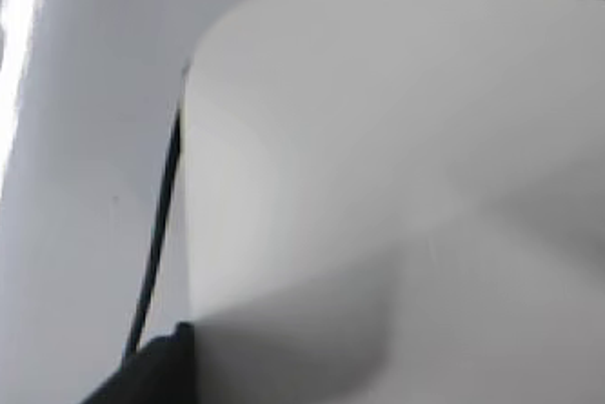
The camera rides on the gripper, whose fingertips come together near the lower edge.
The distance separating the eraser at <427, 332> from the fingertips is 18mm.
